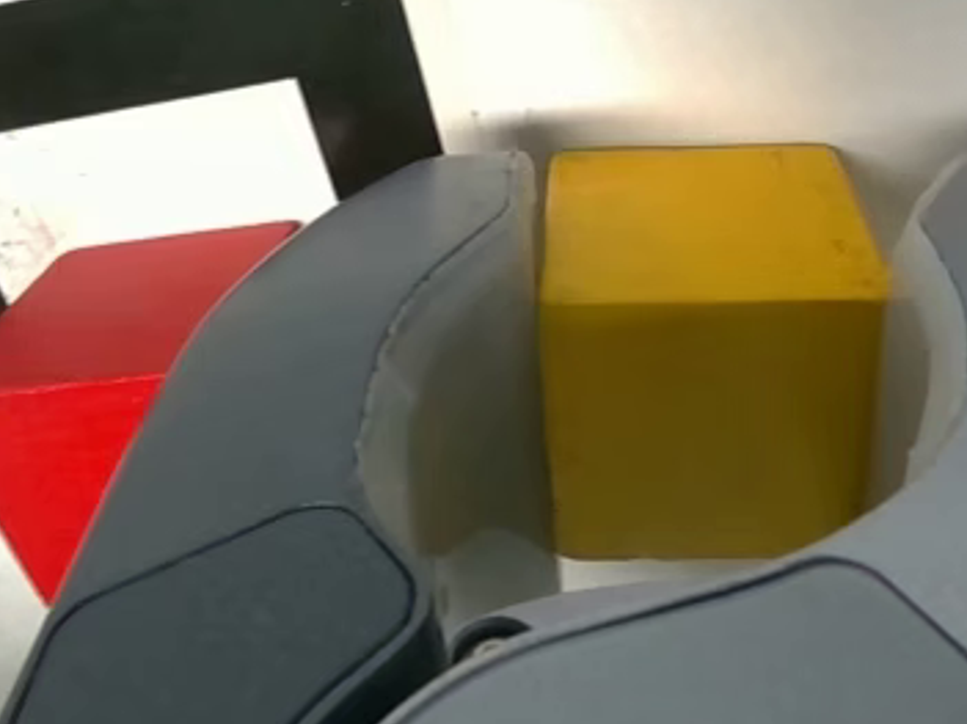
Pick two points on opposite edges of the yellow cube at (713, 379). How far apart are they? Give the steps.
Actual size ≈ 5.4 cm
Endpoints: (713, 150), (713, 557)
Apparent size = 557 - 150 = 407 px
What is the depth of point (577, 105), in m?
0.153
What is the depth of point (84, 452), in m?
0.142
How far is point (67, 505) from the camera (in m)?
0.146
